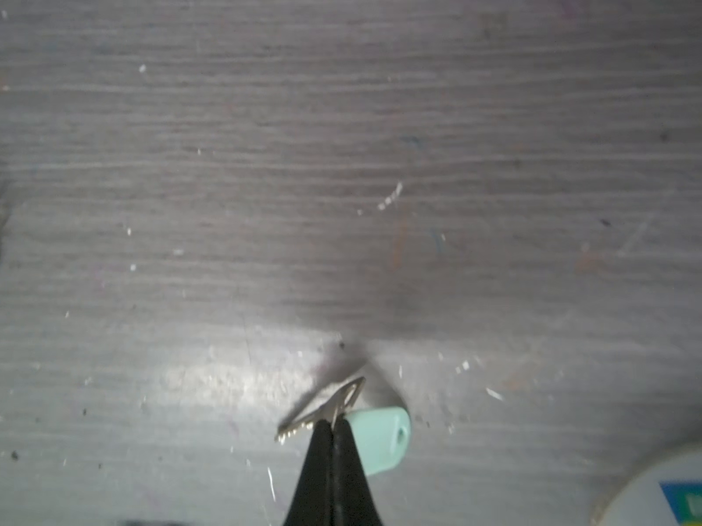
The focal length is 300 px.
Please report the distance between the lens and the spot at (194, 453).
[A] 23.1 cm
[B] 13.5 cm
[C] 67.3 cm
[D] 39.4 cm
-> B
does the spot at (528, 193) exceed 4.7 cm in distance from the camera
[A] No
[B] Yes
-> B
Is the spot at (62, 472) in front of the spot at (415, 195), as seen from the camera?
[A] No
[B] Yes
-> A
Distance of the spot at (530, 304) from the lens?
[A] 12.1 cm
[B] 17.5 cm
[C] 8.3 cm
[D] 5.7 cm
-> A
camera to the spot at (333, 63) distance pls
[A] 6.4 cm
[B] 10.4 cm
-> B
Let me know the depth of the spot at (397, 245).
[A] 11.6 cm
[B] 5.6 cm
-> A
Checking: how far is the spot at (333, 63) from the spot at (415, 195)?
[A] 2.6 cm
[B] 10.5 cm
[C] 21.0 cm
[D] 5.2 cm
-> D
